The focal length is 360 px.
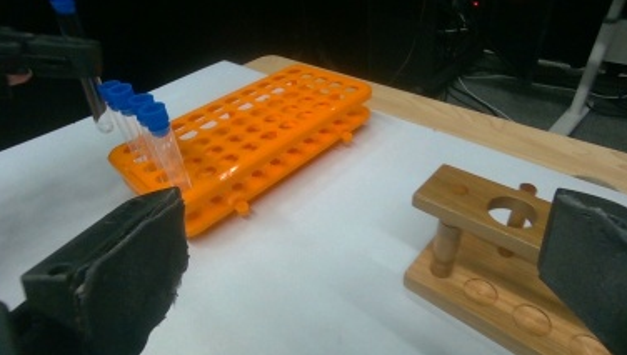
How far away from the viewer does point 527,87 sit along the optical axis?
68.52 inches

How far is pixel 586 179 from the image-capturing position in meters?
0.334

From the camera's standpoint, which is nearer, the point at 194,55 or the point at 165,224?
the point at 165,224

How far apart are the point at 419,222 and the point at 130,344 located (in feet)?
0.830

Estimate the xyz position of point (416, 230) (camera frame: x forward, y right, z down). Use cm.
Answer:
(28.3, 8.1, 4.2)

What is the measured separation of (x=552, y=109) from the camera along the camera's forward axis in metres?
1.568

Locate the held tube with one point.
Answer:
(95, 107)

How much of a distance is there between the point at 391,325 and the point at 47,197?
1.175 ft

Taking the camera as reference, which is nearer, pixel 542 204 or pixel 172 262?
pixel 172 262

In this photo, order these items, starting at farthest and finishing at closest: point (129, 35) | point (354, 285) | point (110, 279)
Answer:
point (129, 35) > point (354, 285) > point (110, 279)

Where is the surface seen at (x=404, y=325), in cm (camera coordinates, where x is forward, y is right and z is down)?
(22.3, 5.7, 9.3)

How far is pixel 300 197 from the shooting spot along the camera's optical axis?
0.330 m

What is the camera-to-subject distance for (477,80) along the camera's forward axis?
72.78 inches

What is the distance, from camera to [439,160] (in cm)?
35.0

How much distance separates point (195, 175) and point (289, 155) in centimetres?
9.1

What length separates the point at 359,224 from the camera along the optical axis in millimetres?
296

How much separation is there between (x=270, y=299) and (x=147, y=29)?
3.697ft

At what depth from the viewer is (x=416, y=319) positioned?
0.740ft
